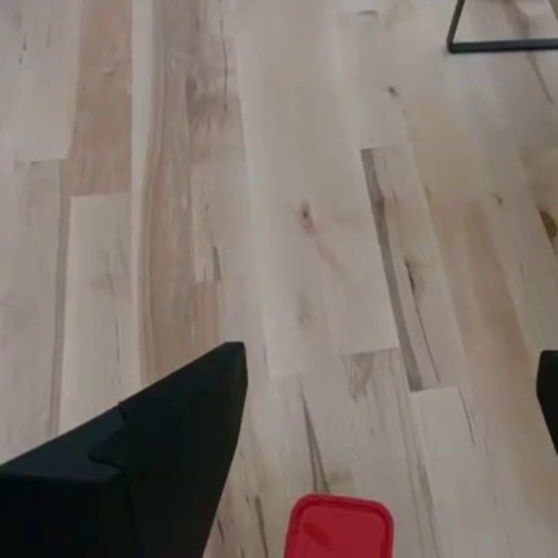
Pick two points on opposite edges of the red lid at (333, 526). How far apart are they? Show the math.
Physical size ≈ 4.7 cm
Endpoints: (289, 526), (394, 526)
Size in pixels = 394 − 289 = 105 px
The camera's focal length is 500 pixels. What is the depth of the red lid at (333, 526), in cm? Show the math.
Depth = focal length × physical size ÷ size in pixels = 500 × 4.7 ÷ 105 = 22.4 cm
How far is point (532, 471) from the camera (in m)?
0.320
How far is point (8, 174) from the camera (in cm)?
37.7
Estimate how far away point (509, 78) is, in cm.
44.9
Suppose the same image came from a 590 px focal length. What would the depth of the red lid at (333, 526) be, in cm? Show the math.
Depth = focal length × physical size ÷ size in pixels = 590 × 4.7 ÷ 105 = 26.4 cm
